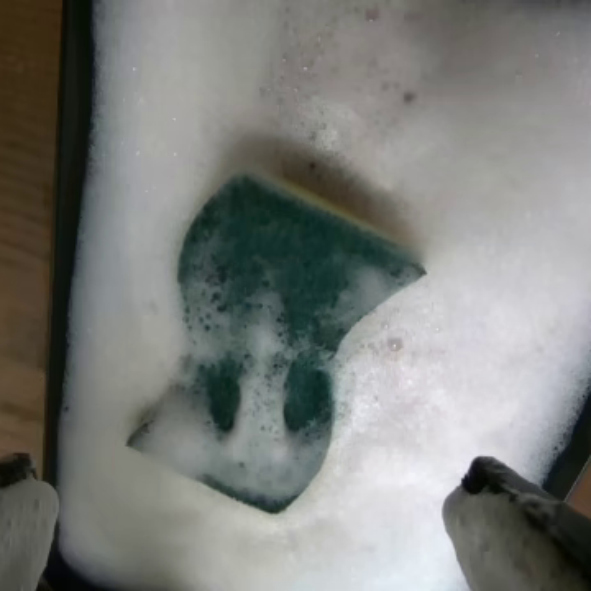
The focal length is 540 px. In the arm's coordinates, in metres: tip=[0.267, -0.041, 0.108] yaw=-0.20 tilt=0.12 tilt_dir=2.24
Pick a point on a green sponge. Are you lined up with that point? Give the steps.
Green sponge: pixel (279, 329)
Where the gripper would land: (273, 294)
Error right in the picture ~ 0.003 m
Error up in the picture ~ -0.013 m
Picture right, in the arm's axes = (cos(yaw), sin(yaw)) = (cos(-0.20), sin(-0.20)) = (0.980, -0.199)
Picture up, in the arm's axes = (-sin(yaw), cos(yaw)) = (0.199, 0.980)
Move = error right * picture right + error up * picture up = 0.003 * (0.980, -0.199) + (-0.013) * (0.199, 0.980) = (0.000, -0.013) m
New position = tip + move = (0.267, -0.041) + (0.000, -0.013) = (0.267, -0.054) m
Distance to move = sqrt(0.000**2 + (-0.013)**2) = 0.013 m
Lined up (within 0.02 m)? 0.013 < 0.02, so yes
